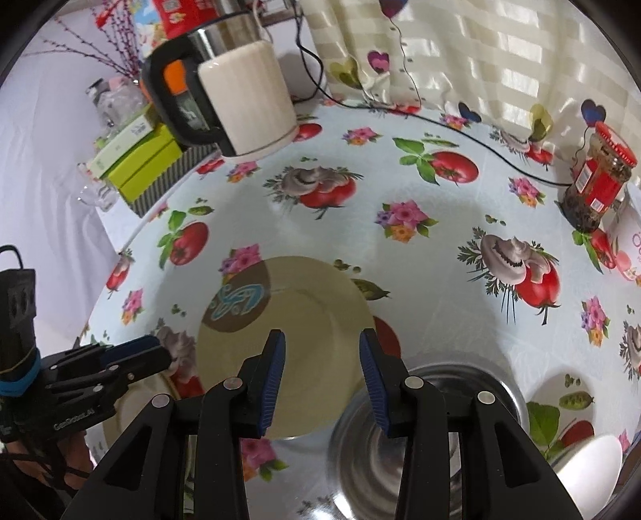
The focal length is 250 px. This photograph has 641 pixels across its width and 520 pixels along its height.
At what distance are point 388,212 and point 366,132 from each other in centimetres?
17.3

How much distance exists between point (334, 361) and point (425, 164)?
249 millimetres

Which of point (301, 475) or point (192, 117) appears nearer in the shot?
point (301, 475)

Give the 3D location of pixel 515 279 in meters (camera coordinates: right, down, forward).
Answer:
(0.178, 0.007, 0.172)

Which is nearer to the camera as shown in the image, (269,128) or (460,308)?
(460,308)

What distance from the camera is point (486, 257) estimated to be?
190 millimetres

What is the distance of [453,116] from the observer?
0.307 m

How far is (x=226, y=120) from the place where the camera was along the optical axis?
0.280 metres

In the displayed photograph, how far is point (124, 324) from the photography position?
0.250 m

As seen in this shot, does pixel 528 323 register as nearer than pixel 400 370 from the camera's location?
No

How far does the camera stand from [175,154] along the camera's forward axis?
1.248 ft

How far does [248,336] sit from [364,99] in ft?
1.444

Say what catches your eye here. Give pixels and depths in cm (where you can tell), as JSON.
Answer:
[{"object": "steel bowl", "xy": [374, 460], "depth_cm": 12.8}, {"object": "white kettle", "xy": [244, 100], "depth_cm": 26.3}, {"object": "white tub", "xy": [633, 248]}, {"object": "red-lidded jar", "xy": [597, 180]}, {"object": "heart-print curtain", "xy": [461, 52]}, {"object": "white bowl", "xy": [589, 476]}]

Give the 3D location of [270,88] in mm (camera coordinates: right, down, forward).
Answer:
(-69, -257, 269)

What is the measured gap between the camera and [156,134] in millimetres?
325

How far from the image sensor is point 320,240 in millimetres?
238

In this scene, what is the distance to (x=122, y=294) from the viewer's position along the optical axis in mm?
279

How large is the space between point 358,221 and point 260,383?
0.194 m
